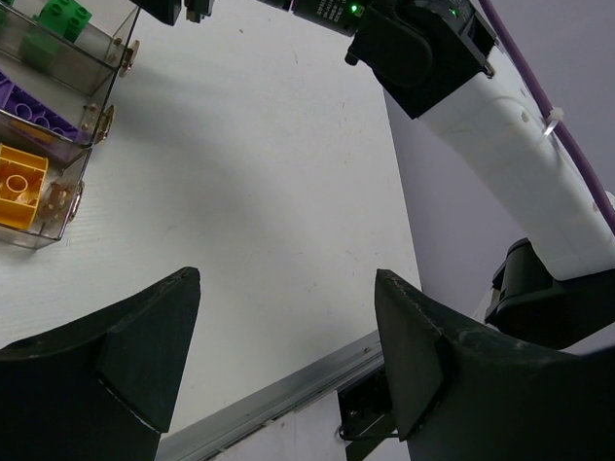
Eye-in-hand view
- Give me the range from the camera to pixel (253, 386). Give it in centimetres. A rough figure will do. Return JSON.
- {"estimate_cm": 46}
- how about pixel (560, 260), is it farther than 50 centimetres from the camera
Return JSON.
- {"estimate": false}
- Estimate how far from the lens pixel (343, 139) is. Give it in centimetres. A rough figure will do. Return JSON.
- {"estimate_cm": 68}
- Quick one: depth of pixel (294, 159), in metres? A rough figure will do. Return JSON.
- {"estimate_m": 0.58}
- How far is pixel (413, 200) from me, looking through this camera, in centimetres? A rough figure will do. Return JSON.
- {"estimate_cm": 86}
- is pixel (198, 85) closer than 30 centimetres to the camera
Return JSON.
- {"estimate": false}
